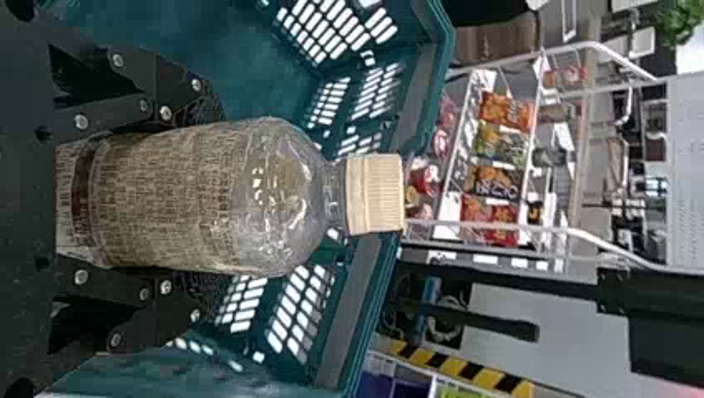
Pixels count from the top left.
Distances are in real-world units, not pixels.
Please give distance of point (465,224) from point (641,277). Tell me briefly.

roughly 50.3 cm

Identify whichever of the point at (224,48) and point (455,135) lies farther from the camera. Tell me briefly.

Point (455,135), I'd say.

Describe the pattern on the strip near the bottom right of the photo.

yellow and black diagonal stripes

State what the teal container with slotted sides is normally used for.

carrying shopping items

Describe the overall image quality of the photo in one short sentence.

The image is somewhat grainy and soft, with little fine detail.

